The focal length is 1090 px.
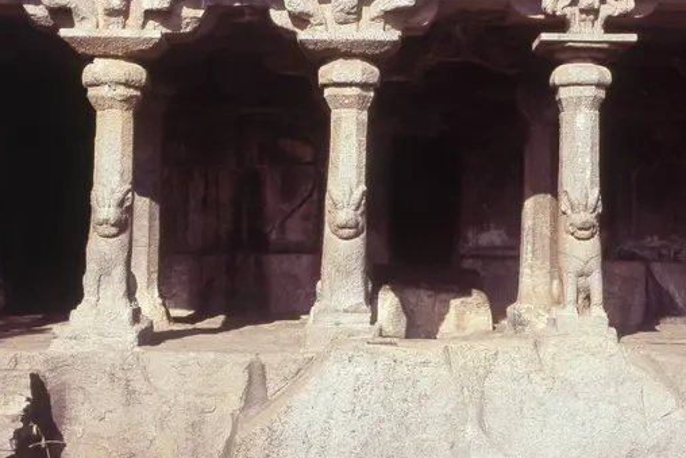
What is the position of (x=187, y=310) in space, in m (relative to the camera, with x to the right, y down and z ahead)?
(-1.45, 0.75, 10.12)

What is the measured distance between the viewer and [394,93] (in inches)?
403

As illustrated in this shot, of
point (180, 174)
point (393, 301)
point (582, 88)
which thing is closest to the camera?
point (582, 88)

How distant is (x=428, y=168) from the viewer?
10.8 meters

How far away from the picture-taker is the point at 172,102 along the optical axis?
9852 mm

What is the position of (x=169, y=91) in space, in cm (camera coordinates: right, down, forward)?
(-145, -115, 912)

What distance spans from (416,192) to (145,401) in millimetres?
4689

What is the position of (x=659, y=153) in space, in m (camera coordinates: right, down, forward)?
(3.03, -0.72, 10.46)

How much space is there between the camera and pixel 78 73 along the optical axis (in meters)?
10.2

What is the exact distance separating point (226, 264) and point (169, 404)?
3.90 meters

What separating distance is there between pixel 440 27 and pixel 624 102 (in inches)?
96.1

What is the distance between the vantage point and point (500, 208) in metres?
10.6

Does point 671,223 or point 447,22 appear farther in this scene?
point 671,223

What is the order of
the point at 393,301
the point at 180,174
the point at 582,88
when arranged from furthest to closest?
the point at 180,174
the point at 393,301
the point at 582,88

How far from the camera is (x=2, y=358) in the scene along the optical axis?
6.99m

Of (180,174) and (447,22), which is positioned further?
(180,174)

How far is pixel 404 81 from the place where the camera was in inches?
379

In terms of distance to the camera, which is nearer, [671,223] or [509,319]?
[509,319]

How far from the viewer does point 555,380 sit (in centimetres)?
612

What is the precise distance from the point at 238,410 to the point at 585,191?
2.63m

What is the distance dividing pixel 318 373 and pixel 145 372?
1304 millimetres

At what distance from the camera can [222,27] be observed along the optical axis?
797 centimetres

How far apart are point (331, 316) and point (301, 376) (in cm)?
79
